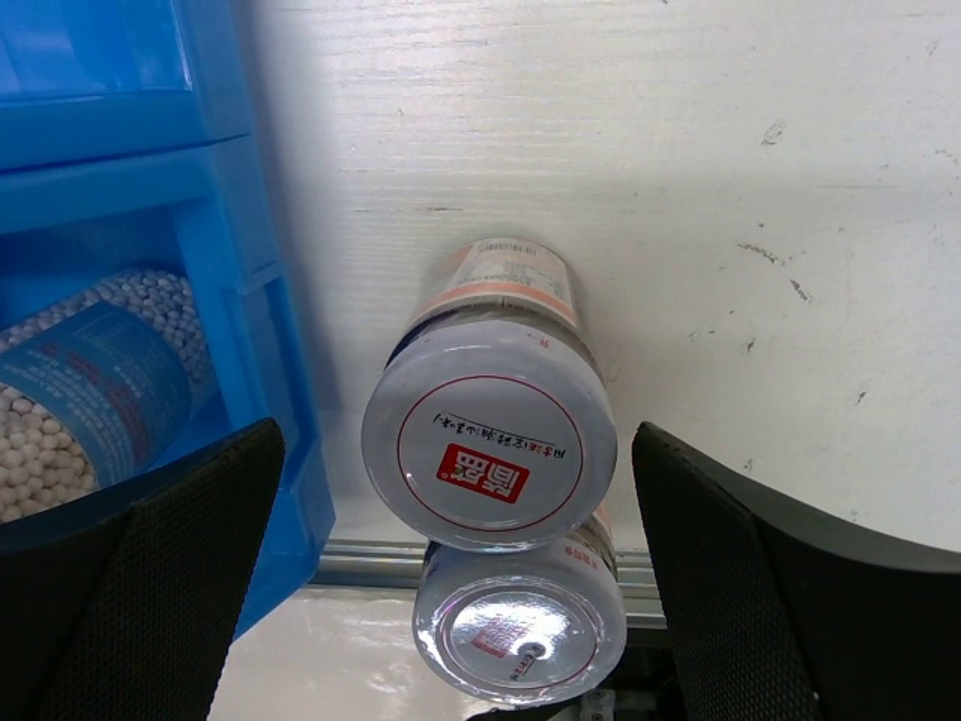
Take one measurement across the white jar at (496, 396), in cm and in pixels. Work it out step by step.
Physical size ≈ 5.8 cm
Edge pixels: (362, 438), (594, 367)
Apparent size = sqrt((594 - 362)^2 + (438 - 367)^2) = 243 px
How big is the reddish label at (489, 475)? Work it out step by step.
Physical size ≈ 2.0 cm
Edge pixels: (442, 459), (521, 487)
Apparent size = sqrt((521 - 442)^2 + (487 - 459)^2) = 84 px
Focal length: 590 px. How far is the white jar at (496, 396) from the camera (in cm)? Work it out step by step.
Depth = focal length * physical size / apparent size = 590 * 5.8 / 243 = 14.1 cm
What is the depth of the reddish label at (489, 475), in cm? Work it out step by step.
Depth = focal length * physical size / apparent size = 590 * 2.0 / 84 = 14.0 cm
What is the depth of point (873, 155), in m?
0.19
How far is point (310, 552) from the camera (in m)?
0.21
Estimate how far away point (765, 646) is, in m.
0.08
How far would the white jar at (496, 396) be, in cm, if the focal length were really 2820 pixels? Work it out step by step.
Depth = focal length * physical size / apparent size = 2820 * 5.8 / 243 = 67.3 cm
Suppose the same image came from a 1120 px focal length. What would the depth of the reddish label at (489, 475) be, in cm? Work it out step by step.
Depth = focal length * physical size / apparent size = 1120 * 2.0 / 84 = 26.7 cm
